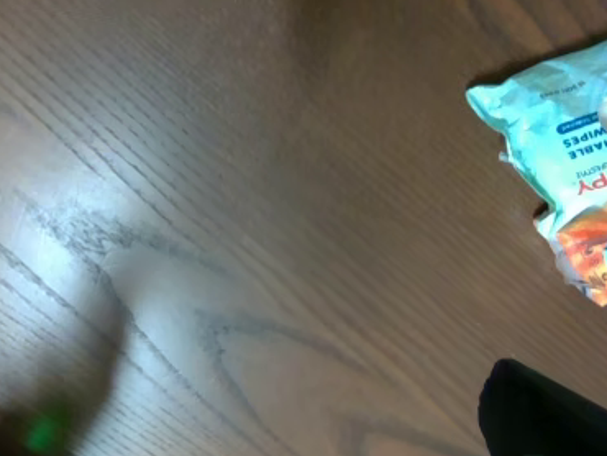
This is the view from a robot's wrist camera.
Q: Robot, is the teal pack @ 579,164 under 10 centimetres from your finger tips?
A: Nope
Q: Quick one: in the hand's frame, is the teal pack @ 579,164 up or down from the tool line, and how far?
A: Down 2.0 centimetres
